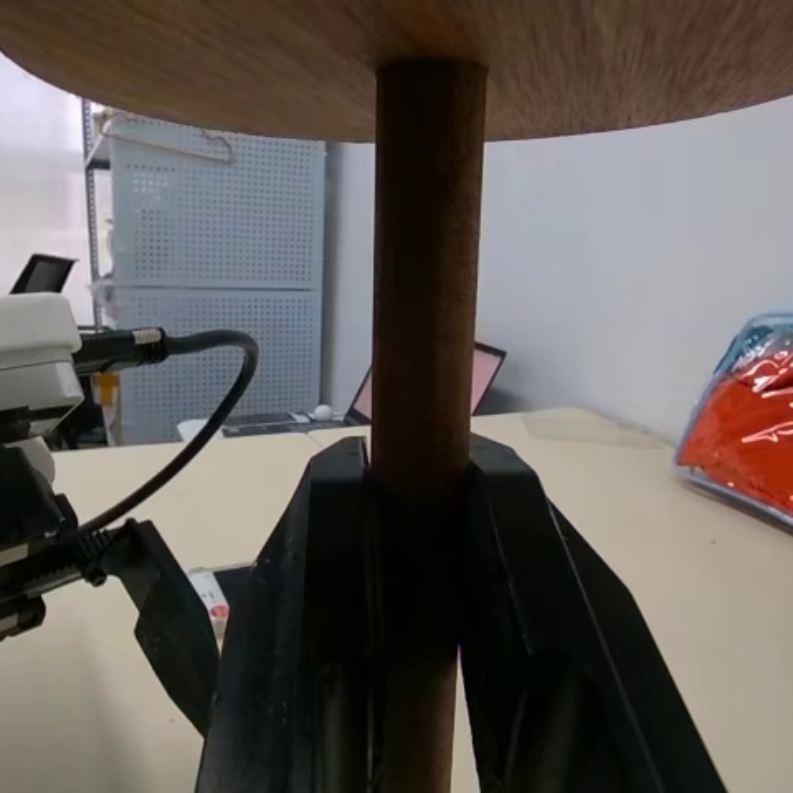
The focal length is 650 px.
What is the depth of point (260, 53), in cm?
8.0
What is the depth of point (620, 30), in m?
0.073
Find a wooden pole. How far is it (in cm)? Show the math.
Position in the image: (432, 99)
Edges: (372, 426), (468, 427)
Size in pixels = sqrt((468 - 372)^2 + (427 - 426)^2) = 96 px
Actual size: about 1.2 cm
Distance = focal length * actual size / size in pixels = 650 * 1.2 / 96 = 8.1 cm
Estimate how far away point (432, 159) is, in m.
0.078
